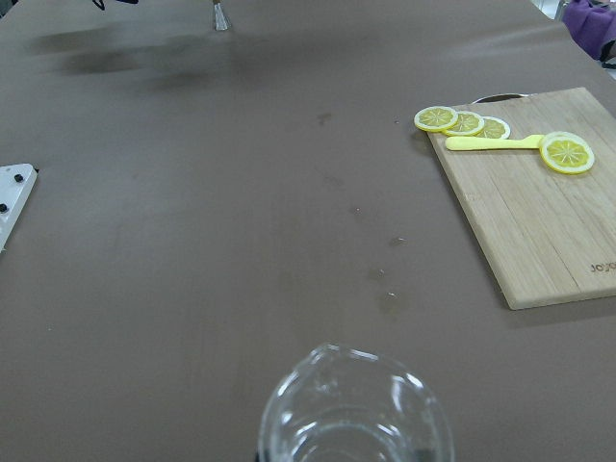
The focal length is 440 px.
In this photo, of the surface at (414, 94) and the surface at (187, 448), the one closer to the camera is the surface at (187, 448).
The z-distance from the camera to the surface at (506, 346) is 41.0 centimeters.
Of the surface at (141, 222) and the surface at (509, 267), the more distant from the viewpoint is the surface at (141, 222).
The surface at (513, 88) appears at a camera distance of 68.7 centimeters.
